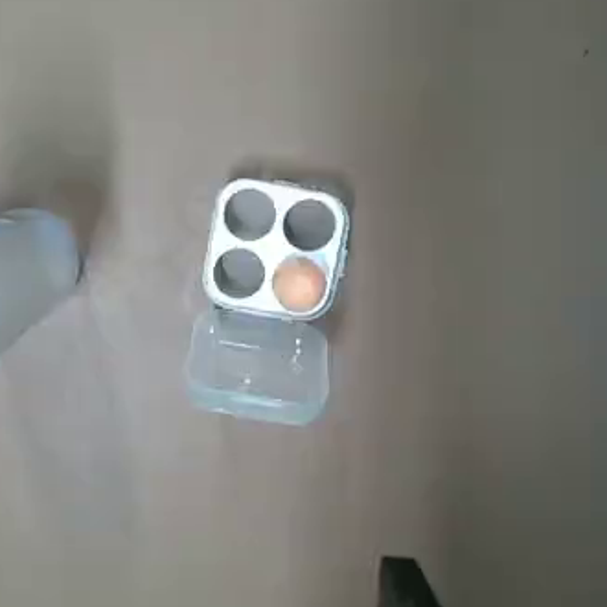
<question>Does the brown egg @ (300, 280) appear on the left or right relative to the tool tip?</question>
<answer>Right.</answer>
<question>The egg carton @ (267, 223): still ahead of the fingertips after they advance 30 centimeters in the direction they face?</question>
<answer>Yep.</answer>
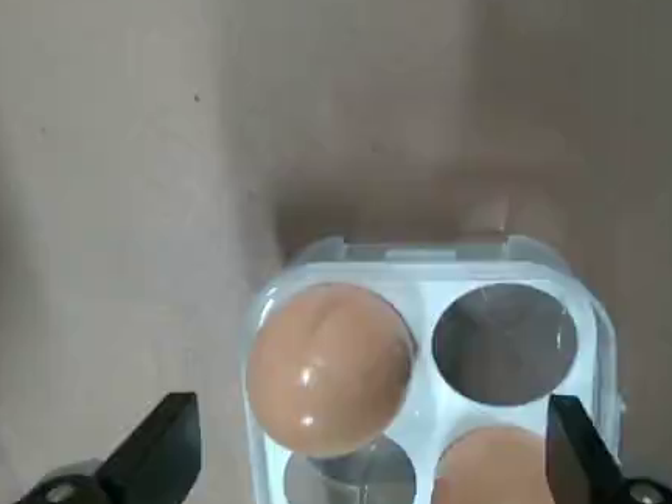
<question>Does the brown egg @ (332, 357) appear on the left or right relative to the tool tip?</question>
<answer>Left.</answer>
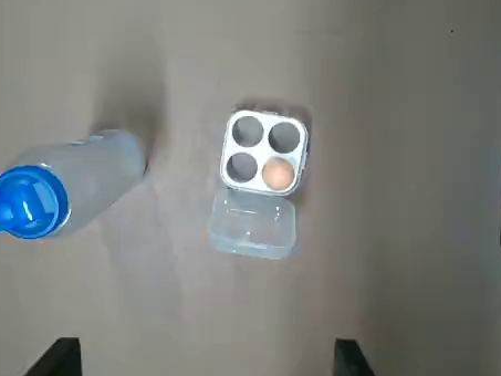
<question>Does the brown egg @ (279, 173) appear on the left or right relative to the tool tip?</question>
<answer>Right.</answer>
